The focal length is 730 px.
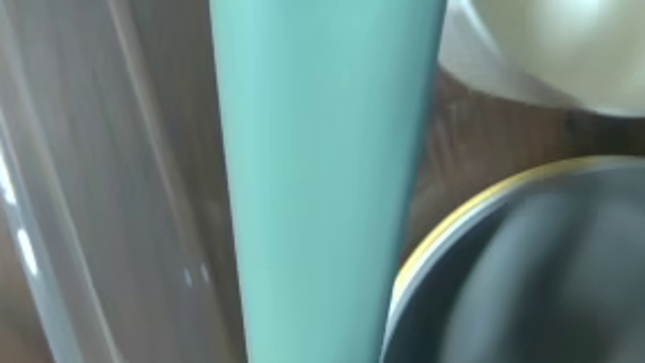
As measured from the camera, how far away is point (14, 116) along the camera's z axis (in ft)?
0.72

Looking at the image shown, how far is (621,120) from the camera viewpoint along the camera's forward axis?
0.23 metres

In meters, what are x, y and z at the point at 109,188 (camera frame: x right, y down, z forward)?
(-0.066, 0.002, 0.224)

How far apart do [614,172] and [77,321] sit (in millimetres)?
162

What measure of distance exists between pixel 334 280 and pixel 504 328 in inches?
6.13

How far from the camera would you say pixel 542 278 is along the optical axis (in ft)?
0.71

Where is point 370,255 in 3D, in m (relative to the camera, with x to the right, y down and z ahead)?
(0.005, 0.008, 0.076)

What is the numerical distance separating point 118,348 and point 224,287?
3.9 centimetres

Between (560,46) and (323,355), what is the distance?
161 millimetres

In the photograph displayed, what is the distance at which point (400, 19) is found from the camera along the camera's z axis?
0.216 feet

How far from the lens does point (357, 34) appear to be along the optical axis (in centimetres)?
6.5

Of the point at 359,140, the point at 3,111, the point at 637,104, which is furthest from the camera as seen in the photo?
the point at 3,111

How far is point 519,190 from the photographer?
0.568 feet

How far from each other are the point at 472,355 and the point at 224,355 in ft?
0.25

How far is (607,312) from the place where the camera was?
22.0 centimetres

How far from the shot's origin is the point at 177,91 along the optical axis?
0.729 feet

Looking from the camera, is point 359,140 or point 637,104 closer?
point 359,140

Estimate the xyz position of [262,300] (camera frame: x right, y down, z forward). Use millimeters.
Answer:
(-6, 13, 79)

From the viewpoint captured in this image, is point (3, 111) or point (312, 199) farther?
point (3, 111)

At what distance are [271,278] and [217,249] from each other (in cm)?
15.2

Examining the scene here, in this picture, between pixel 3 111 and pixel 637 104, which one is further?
pixel 3 111

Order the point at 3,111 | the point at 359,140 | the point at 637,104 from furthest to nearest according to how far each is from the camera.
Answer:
the point at 3,111
the point at 637,104
the point at 359,140

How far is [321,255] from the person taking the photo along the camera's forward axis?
0.07 metres
